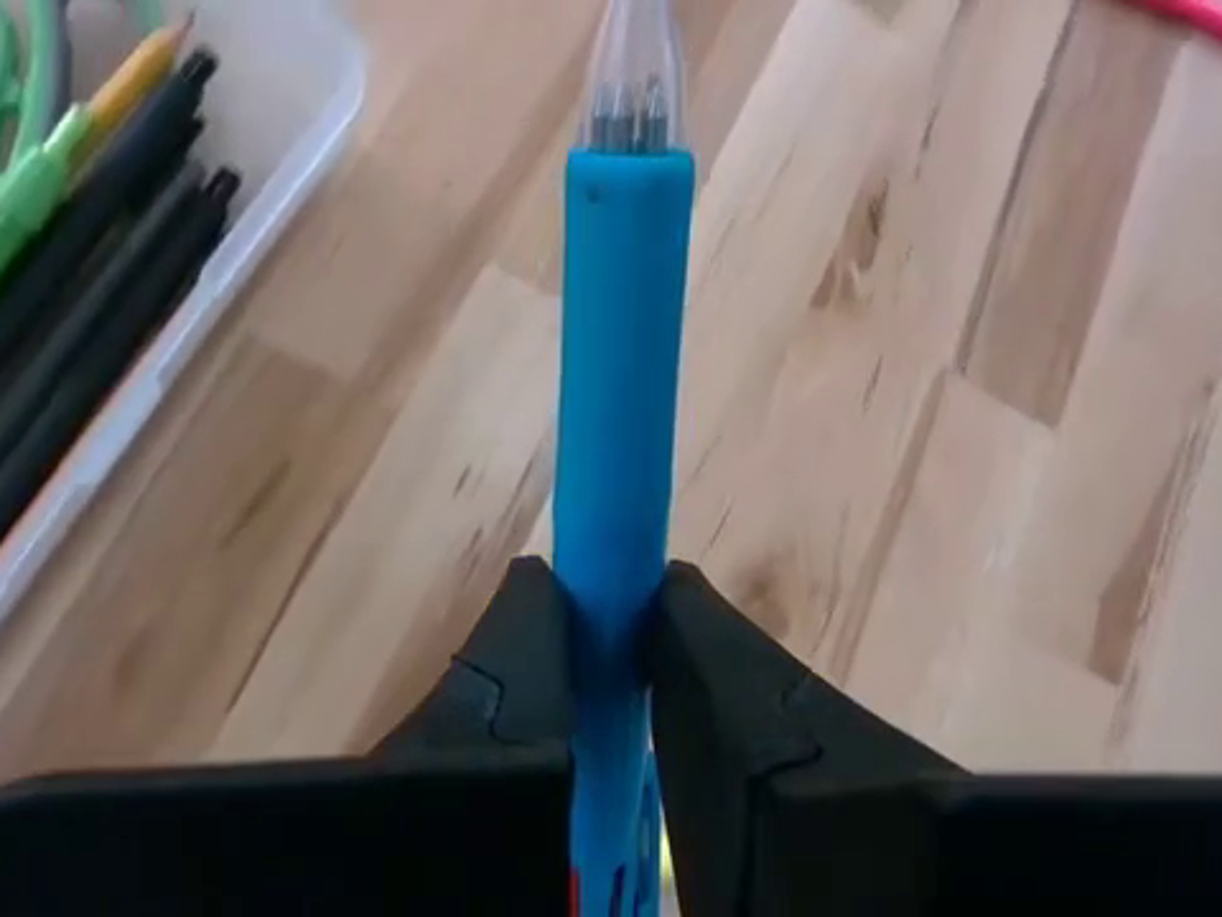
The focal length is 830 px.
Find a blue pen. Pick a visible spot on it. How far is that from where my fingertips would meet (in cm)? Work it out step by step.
Where the fingertips would meet: pixel (629, 610), depth ≈ 11.0 cm
Blue pen: pixel (630, 177), depth ≈ 7.8 cm
Forward = object depth - fingertip depth = 7.8 - 11.0 = -3.2 cm
Right of the fingertips ≈ -0.3 cm
Down from the fingertips ≈ -4.7 cm
Straight-line distance = √(forward² + right² + down²) = √((-3.2)² + (-0.3)² + (-4.7)²) = 5.7 cm
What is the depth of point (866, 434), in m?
0.24
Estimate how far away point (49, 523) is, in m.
0.18
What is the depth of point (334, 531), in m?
0.20
